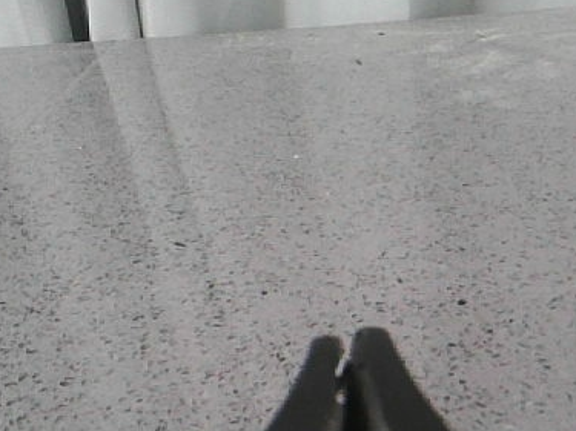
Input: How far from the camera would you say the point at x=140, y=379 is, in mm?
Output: Somewhere near 255mm.
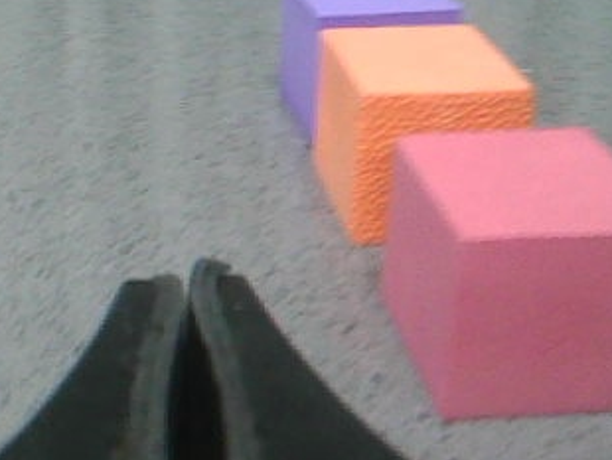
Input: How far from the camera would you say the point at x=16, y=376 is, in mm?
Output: Somewhere near 280mm.
